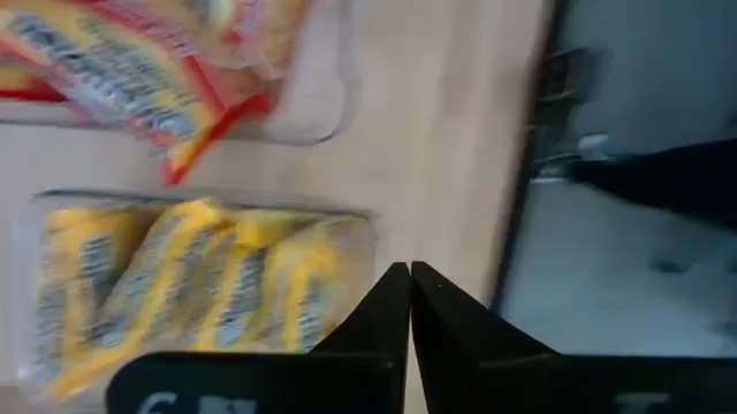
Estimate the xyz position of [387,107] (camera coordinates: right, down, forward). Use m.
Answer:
(0.015, -0.101, 0.364)

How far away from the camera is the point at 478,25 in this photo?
1.203ft

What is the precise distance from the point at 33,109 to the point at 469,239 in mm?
417

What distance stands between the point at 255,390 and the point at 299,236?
0.809ft

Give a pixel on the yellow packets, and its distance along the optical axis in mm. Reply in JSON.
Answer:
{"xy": [173, 288], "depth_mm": 252}

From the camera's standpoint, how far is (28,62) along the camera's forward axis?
0.741 ft

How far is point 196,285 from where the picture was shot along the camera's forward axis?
25.7 centimetres

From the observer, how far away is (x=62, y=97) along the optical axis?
25.8 centimetres

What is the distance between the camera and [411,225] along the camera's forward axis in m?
0.390

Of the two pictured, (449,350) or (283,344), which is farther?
(283,344)

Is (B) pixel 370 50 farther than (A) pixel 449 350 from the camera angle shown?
Yes

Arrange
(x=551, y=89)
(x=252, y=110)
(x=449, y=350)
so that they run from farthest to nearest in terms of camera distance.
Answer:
(x=551, y=89) > (x=252, y=110) > (x=449, y=350)

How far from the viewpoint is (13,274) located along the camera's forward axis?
12.88 inches

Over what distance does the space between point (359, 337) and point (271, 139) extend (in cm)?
31.2

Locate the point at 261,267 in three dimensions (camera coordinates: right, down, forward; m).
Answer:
(-0.081, 0.042, 0.274)

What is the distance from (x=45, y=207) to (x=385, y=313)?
383 millimetres

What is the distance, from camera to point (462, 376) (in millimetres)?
61

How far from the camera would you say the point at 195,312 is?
0.263 metres
